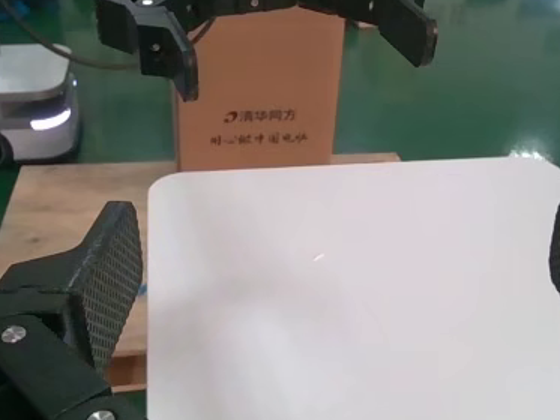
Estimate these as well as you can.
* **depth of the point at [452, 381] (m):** 0.606
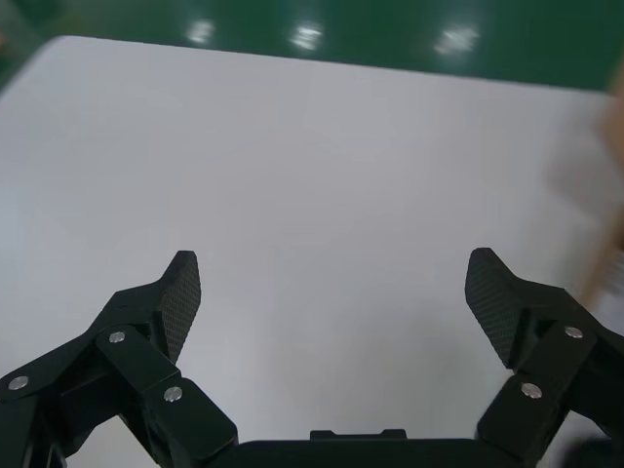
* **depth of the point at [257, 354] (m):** 0.370
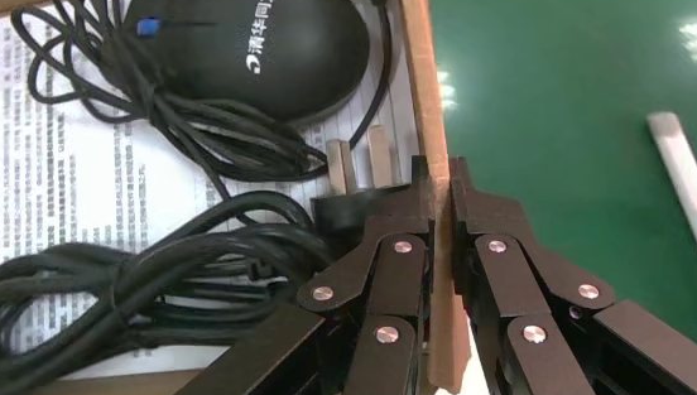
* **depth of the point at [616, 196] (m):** 0.903
